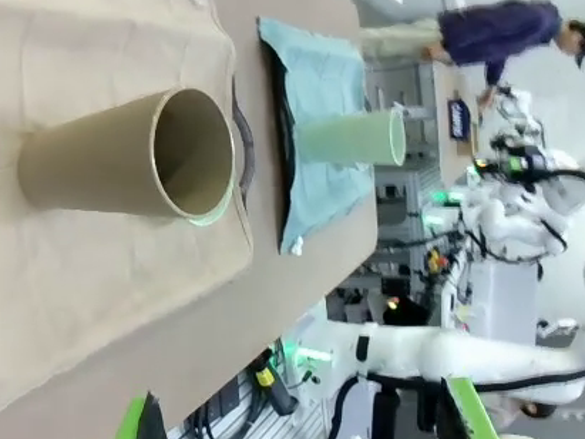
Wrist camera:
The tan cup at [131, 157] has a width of 7.2 cm.
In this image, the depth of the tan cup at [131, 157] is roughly 29.6 cm.
